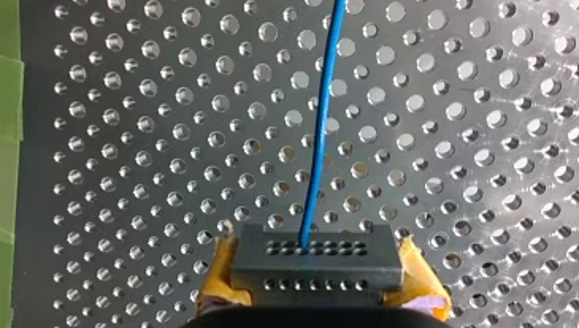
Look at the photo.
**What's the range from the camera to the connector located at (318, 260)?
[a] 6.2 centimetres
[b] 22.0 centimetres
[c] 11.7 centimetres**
c

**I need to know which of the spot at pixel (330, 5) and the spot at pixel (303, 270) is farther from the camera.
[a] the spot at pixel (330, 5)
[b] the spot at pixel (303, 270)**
a

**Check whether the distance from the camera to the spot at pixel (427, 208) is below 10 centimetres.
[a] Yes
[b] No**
b

